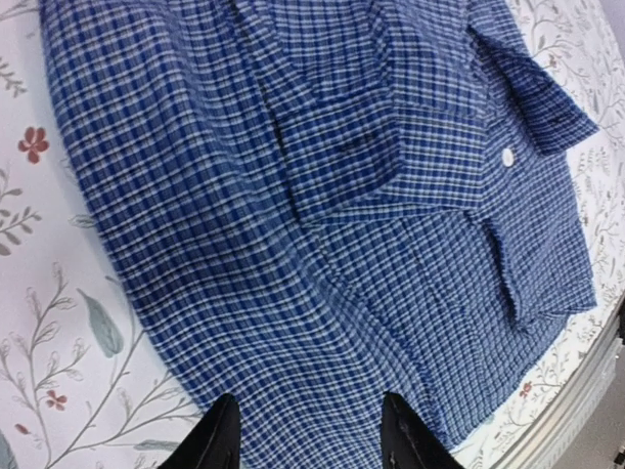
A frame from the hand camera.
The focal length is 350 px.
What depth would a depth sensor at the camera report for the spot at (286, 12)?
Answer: 0.152 m.
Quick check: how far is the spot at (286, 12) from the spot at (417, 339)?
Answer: 0.196 m.
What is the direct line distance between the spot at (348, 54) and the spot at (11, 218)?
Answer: 0.181 m.
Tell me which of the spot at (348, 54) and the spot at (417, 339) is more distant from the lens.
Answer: The spot at (417, 339).
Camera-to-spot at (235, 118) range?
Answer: 0.151 m.
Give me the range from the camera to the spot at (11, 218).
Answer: 0.119 m.
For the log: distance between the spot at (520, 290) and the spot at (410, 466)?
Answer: 0.208 m.
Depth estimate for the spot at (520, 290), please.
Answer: 0.225 m.
